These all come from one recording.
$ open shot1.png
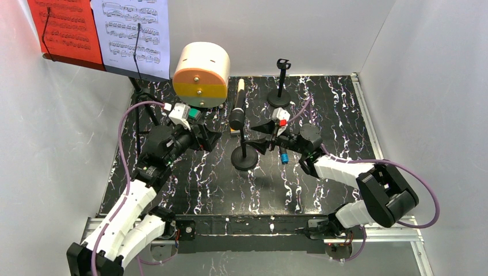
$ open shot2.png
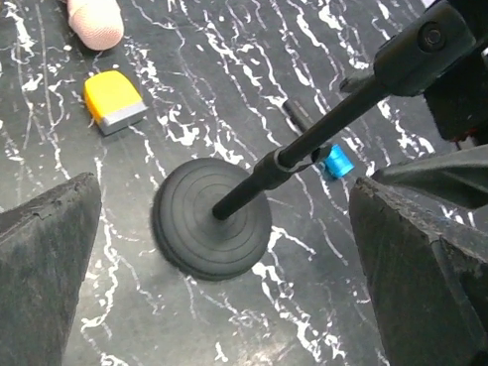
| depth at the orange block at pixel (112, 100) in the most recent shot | 39 centimetres |
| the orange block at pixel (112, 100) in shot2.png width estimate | 5 centimetres |
